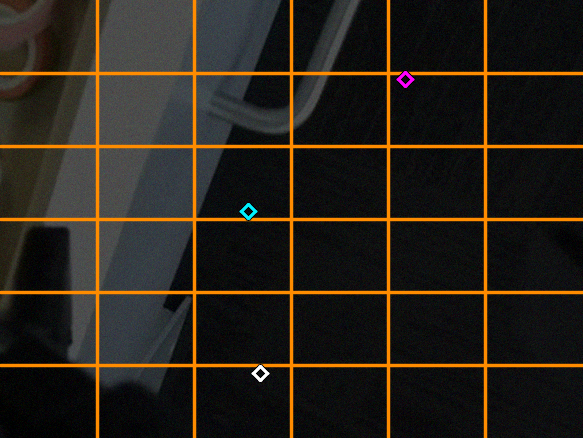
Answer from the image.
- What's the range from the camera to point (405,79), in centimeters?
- 101.7 cm
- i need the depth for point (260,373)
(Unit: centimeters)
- 117.3 cm
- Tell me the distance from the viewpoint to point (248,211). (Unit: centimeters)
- 109.9 cm
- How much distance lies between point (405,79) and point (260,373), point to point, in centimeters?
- 42.1 cm
